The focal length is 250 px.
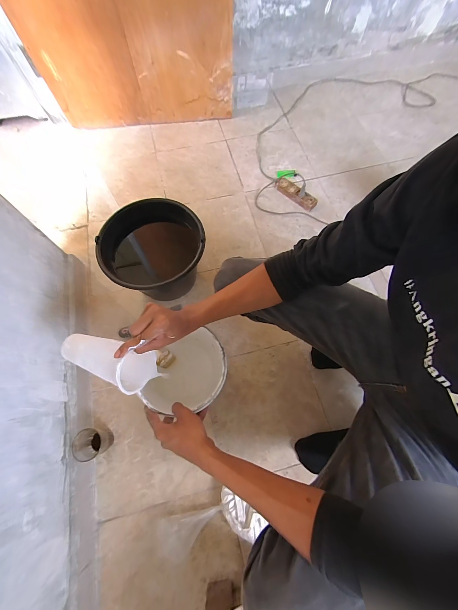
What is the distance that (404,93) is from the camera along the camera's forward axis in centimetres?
108.6

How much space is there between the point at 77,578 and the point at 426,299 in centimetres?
77.3

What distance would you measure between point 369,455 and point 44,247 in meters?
0.85

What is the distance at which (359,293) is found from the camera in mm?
491

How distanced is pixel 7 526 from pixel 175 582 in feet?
1.19

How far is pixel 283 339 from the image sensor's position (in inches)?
29.10

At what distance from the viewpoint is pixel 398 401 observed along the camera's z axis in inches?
16.31

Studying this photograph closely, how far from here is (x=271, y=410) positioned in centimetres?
66.7

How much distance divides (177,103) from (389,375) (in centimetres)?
118.1

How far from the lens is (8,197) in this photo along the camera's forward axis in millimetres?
1033

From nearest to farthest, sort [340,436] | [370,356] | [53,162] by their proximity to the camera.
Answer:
[370,356] → [340,436] → [53,162]

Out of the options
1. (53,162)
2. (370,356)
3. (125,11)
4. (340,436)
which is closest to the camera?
(370,356)

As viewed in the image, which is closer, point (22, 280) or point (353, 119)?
point (22, 280)

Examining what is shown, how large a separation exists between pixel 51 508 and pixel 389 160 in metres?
1.45

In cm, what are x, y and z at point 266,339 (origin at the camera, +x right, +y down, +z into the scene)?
(11.3, 10.4, 74.0)

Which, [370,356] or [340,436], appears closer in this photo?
[370,356]

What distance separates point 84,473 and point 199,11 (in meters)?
1.36

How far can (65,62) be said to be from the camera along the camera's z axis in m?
0.84

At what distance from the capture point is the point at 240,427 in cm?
65.1

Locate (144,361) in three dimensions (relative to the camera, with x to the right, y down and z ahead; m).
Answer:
(-0.159, 0.106, 0.469)

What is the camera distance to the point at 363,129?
41.48 inches

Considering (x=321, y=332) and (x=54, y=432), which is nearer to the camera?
(x=321, y=332)

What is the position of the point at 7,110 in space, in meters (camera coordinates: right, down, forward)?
(-0.968, -0.852, 1.085)
